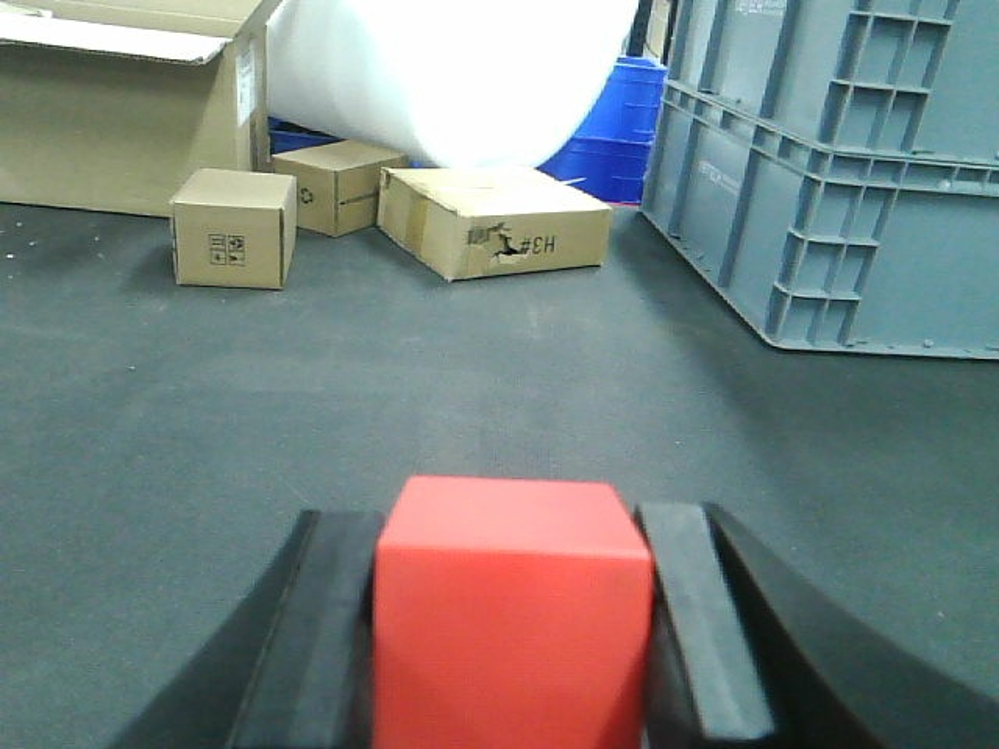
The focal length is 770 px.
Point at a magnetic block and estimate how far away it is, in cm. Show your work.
Location: (515, 584)
Edge pixels: (375, 612), (649, 614)
Span in the image = √((649 - 375)² + (614 - 612)²) = 274 px
Real span ≈ 3.2 cm
Distance from the camera = focal length · real span / span in the image = 770 · 3.2 / 274 = 9.0 cm
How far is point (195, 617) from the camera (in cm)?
44.2
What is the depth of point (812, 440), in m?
0.695
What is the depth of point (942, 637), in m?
0.488
